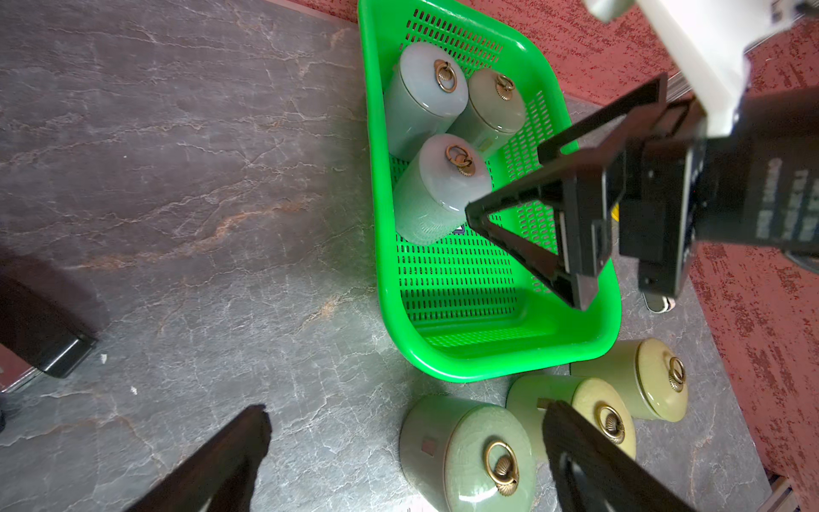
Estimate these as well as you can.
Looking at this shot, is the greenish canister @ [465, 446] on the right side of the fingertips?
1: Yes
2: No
1: Yes
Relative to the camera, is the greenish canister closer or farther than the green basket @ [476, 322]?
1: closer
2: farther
1: closer
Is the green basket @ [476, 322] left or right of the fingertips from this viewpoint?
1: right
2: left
1: right
